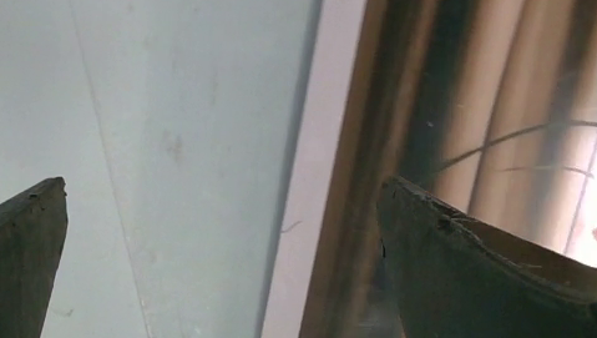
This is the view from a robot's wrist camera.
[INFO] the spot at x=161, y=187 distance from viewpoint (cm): 23.1
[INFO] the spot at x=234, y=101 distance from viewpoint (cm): 22.5
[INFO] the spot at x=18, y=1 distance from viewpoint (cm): 20.0
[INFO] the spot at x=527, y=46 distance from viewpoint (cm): 23.7
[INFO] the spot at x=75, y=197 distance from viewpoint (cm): 22.7
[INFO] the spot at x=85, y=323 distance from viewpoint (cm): 24.3
